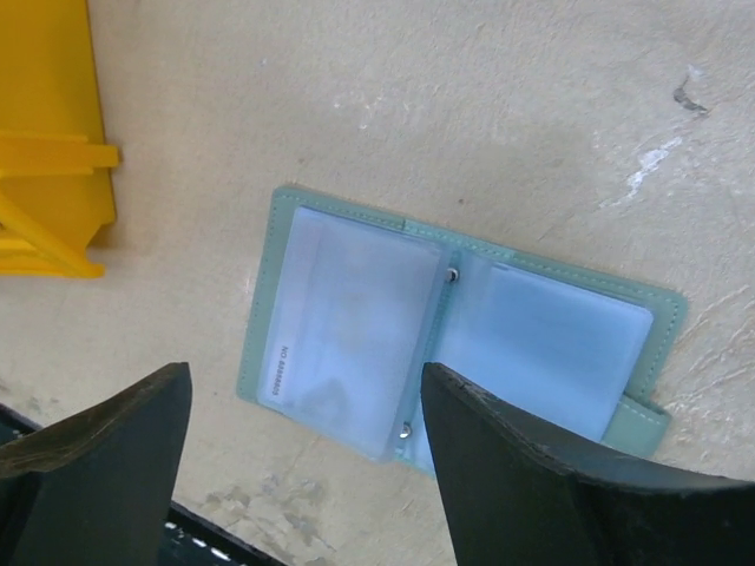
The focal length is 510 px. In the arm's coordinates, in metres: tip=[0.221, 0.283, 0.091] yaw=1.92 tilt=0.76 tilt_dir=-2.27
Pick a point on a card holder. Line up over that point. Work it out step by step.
Card holder: pixel (389, 295)
Where the gripper would land: (378, 327)
Error right in the picture ≈ 0.004 m
Error up in the picture ≈ 0.013 m
Picture right, in the arm's axes = (cos(yaw), sin(yaw)) = (cos(1.92), sin(1.92)) = (-0.342, 0.940)
Picture up, in the arm's axes = (-sin(yaw), cos(yaw)) = (-0.940, -0.342)
Move = error right × picture right + error up × picture up = 0.004 × (-0.342, 0.940) + 0.013 × (-0.940, -0.342) = (-0.014, -0.001) m
Goal = tip + move = (0.221, 0.283) + (-0.014, -0.001) = (0.207, 0.282) m
Length of the move = √((-0.014)² + (-0.001)²) = 0.014 m
Lined up before moving (within 0.02 m)? 0.014 < 0.02, so yes
